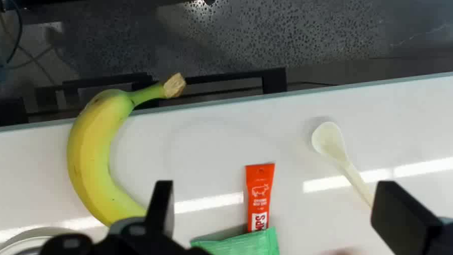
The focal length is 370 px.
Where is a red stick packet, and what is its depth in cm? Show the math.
Pixel: (259, 177)
Endpoints: (259, 164), (260, 229)
Size in pixels = √((260 - 259)² + (229 - 164)²) = 65 px
True size ≈ 7.7 cm
Depth = focal length · true size / size in pixels = 370 · 7.7 / 65 = 43.8 cm
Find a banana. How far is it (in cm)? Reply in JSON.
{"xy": [85, 163], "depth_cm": 36.4}
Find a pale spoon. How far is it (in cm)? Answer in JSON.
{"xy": [331, 144], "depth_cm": 43.4}
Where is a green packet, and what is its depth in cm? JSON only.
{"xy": [245, 253], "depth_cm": 42.7}
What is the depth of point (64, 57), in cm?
116.3
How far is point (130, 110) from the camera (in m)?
0.384
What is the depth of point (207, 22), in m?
1.207
